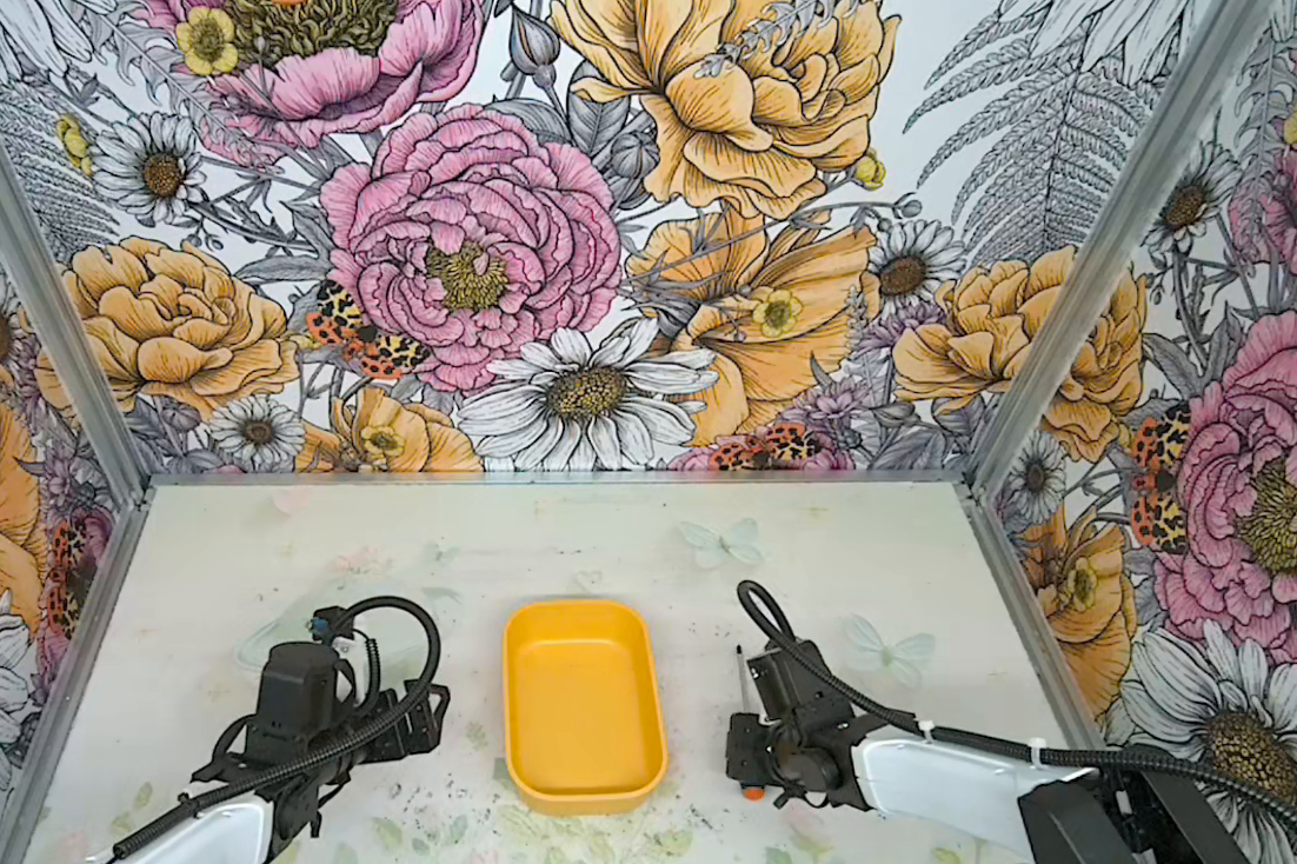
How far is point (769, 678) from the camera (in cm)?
78.6
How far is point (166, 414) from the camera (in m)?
1.204
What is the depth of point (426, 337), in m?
1.105
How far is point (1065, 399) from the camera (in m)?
1.101
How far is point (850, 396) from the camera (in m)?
1.185
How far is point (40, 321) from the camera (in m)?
1.038
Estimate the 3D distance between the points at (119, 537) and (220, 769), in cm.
69.8
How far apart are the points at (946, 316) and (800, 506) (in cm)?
29.7
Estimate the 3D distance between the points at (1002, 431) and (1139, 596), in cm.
30.1
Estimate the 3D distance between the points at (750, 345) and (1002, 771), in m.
0.694
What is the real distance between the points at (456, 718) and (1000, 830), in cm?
57.6
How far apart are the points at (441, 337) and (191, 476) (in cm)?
44.2
